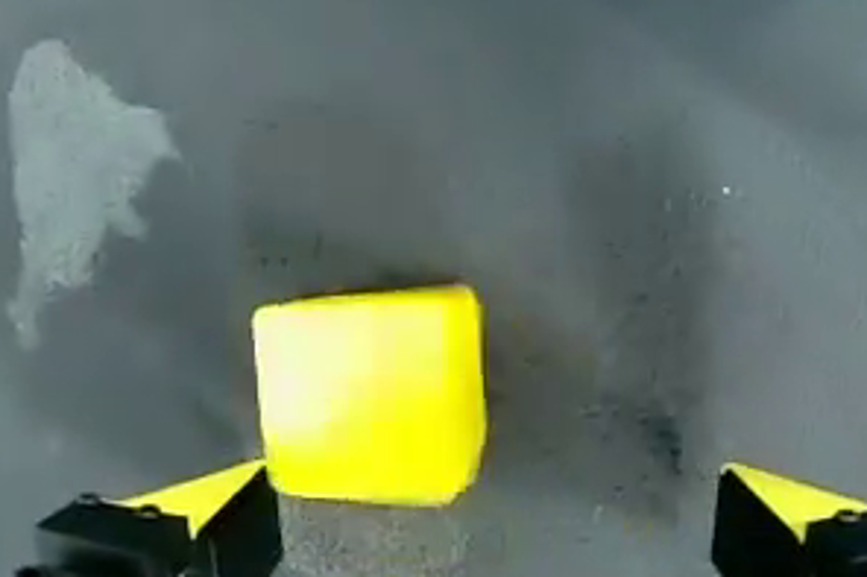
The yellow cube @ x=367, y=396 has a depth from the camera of 8.5 cm.
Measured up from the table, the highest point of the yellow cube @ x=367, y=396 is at 3.2 cm.
